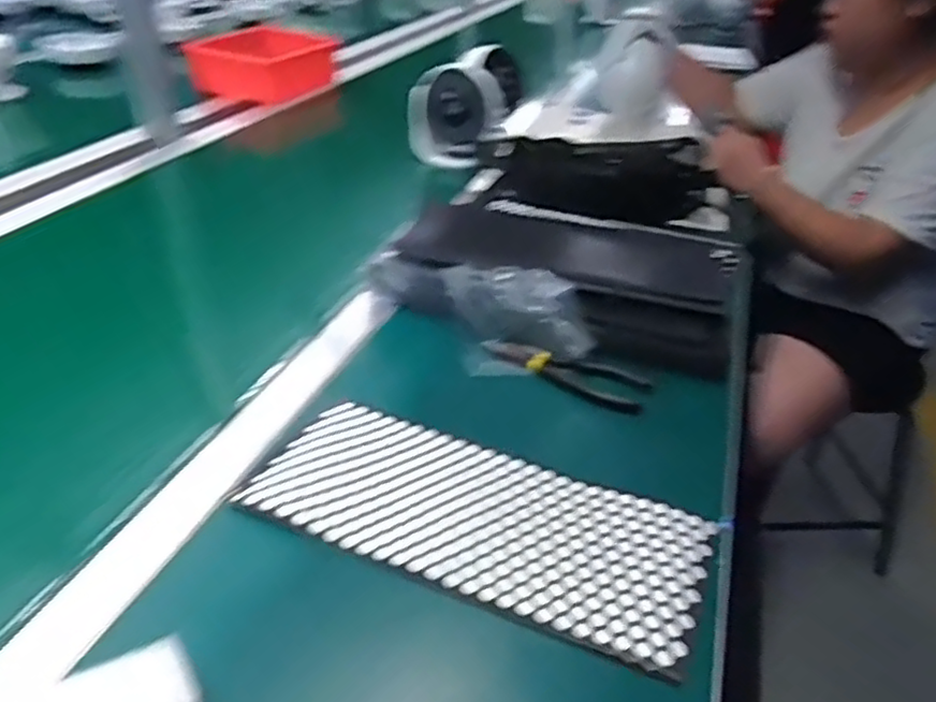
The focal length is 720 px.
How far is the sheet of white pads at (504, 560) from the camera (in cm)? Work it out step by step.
Edges: (288, 442), (699, 605)
Real span ≈ 31.1 cm
Span in the image = √((699 − 288)² + (605 − 442)²) = 442 px
Depth = focal length × real span ÷ span in the image = 720 × 31.1 ÷ 442 = 50.7 cm
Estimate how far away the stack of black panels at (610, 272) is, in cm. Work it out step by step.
Edges: (371, 271), (728, 354)
Real span ≈ 37.0 cm
Span in the image = √((728 − 371)² + (354 − 271)²) = 367 px
Depth = focal length × real span ÷ span in the image = 720 × 37.0 ÷ 367 = 72.6 cm
